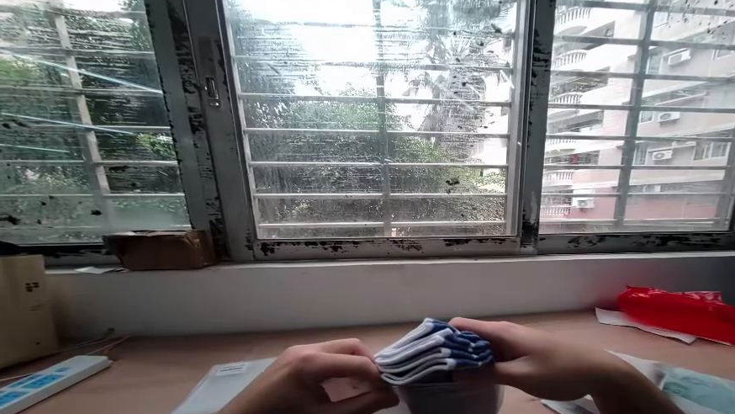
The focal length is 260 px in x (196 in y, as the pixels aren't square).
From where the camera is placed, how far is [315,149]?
751 mm

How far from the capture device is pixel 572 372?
0.139m

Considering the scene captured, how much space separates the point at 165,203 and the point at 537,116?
97.8cm

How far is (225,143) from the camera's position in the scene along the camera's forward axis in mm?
763

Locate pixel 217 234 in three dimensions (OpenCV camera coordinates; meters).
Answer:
(-0.370, 0.101, 0.763)

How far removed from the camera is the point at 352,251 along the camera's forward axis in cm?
72.4

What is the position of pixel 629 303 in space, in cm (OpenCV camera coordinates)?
(62.3, 29.7, 47.6)

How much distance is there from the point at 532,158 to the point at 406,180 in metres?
0.346

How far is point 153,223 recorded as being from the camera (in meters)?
0.805

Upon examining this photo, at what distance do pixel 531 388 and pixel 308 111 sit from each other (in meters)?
6.048

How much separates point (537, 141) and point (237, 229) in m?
0.836

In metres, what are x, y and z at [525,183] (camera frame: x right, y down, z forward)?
(0.428, -0.089, 0.677)

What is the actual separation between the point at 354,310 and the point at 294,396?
593 millimetres

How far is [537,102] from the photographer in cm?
66.3

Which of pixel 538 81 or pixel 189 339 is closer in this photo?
pixel 538 81

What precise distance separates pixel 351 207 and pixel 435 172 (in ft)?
0.834

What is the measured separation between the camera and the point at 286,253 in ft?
2.467

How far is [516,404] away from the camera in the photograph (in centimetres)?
29.2

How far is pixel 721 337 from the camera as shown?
36.4 cm

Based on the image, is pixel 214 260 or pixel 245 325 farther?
pixel 214 260
